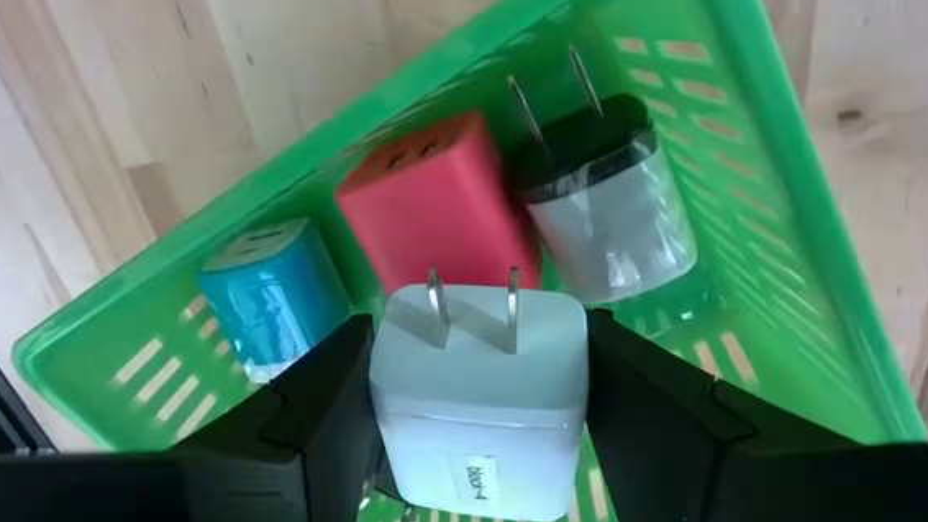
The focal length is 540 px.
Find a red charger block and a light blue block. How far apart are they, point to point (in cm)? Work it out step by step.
Red charger block: pixel (436, 207), depth ≈ 10.4 cm
Light blue block: pixel (263, 294), depth ≈ 12.3 cm
Gap in the image plane ≈ 4.4 cm
Depth gap = 12.3 - 10.4 = 1.9 cm
Straight-line distance = √(gap in the image plane² + depth gap²) = √(4.4² + 1.9²) = 4.8 cm
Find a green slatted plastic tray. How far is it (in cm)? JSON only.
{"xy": [766, 174], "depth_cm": 7.6}
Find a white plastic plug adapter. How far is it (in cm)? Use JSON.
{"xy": [477, 402], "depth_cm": 8.6}
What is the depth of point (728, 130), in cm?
8.1
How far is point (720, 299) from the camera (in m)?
0.139
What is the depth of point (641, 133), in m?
0.099
